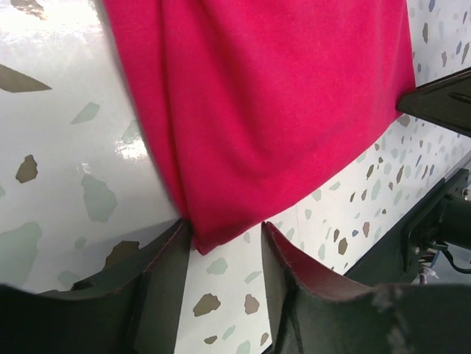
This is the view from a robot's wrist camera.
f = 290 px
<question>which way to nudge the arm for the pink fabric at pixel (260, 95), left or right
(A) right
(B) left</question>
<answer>(A)</answer>
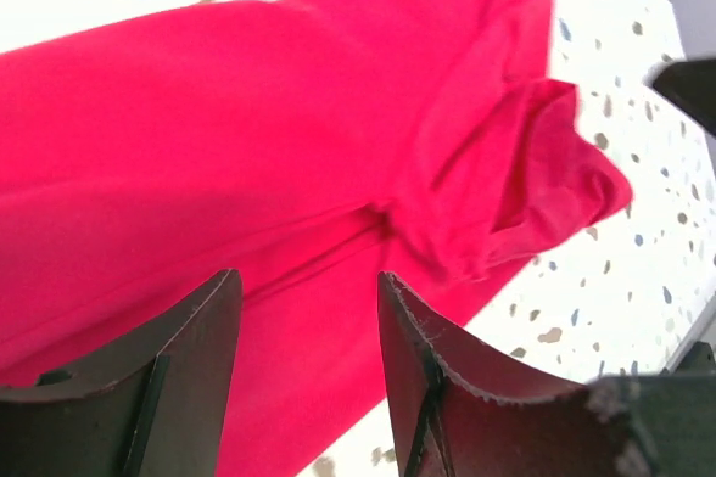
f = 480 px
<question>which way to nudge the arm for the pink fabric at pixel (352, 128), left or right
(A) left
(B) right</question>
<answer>(B)</answer>
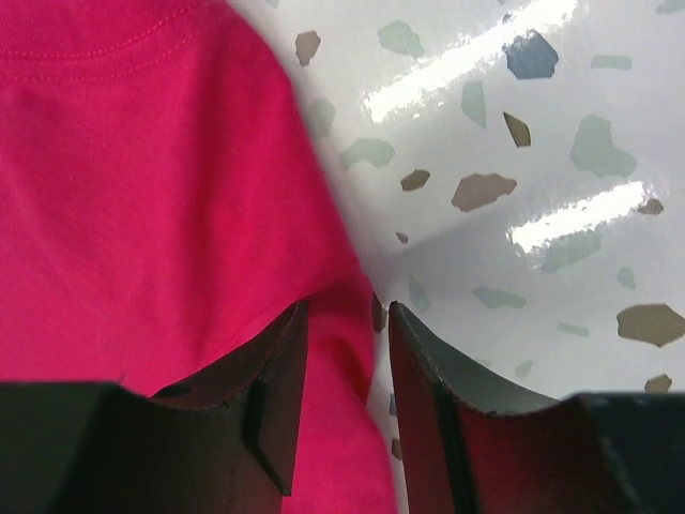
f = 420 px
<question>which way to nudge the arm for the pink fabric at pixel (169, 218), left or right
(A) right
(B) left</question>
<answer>(B)</answer>
